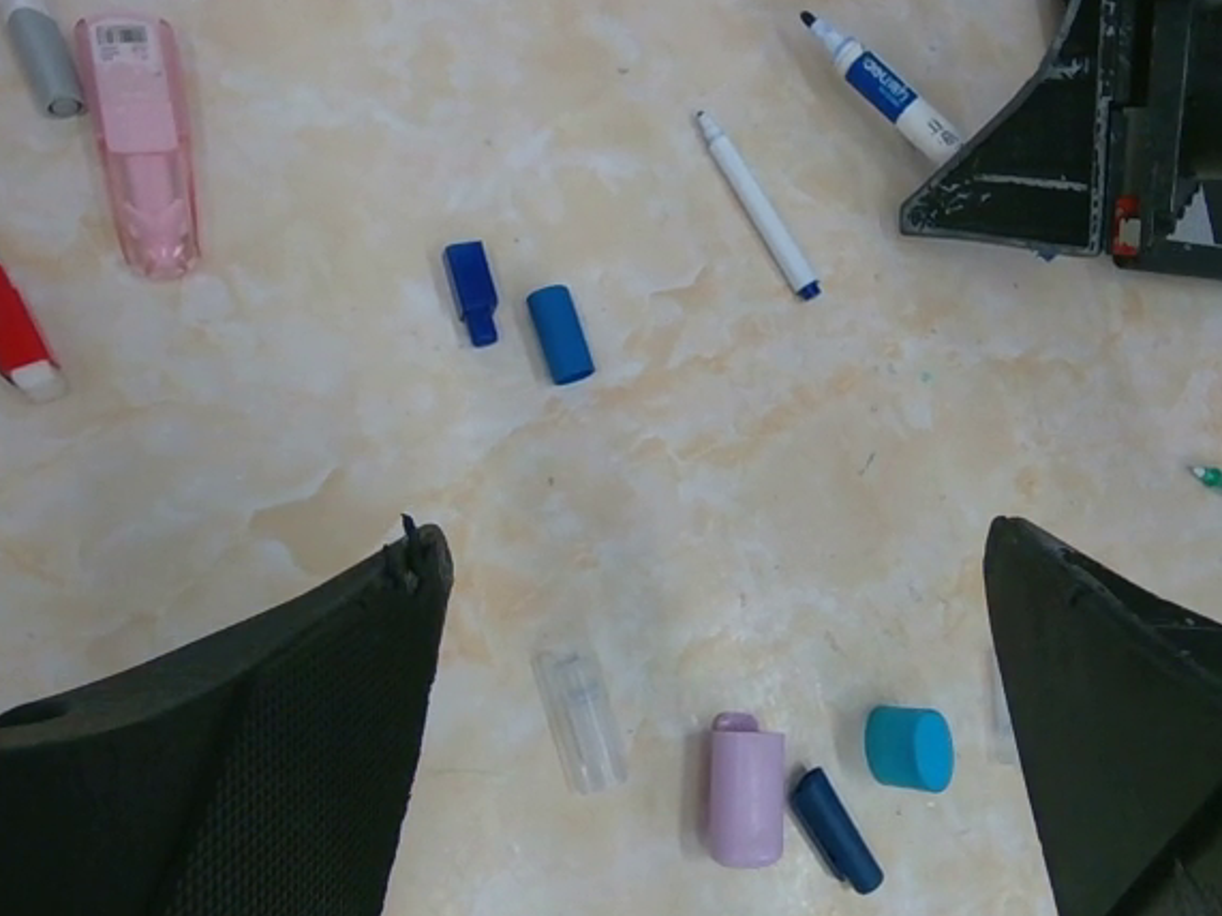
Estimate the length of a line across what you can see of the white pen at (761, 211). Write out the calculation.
Actual span: about 8.4 cm
Edge pixels: (702, 112), (812, 296)
Span in the image = sqrt((812 - 702)^2 + (296 - 112)^2) = 214 px
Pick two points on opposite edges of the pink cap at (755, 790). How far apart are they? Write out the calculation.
Actual span: about 2.3 cm
Edge pixels: (709, 790), (784, 790)
Span in the image = 784 - 709 = 75 px
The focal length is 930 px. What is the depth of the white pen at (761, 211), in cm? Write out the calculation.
Depth = focal length * actual span / span in the image = 930 * 8.4 / 214 = 36.5 cm
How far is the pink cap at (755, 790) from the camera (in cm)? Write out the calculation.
Depth = focal length * actual span / span in the image = 930 * 2.3 / 75 = 28.5 cm
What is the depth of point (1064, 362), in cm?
39.9
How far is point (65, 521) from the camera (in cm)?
25.3
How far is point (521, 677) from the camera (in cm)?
28.6
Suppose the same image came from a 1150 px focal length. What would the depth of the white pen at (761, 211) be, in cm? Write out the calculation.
Depth = focal length * actual span / span in the image = 1150 * 8.4 / 214 = 45.1 cm
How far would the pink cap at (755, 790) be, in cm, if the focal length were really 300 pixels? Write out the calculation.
Depth = focal length * actual span / span in the image = 300 * 2.3 / 75 = 9.2 cm
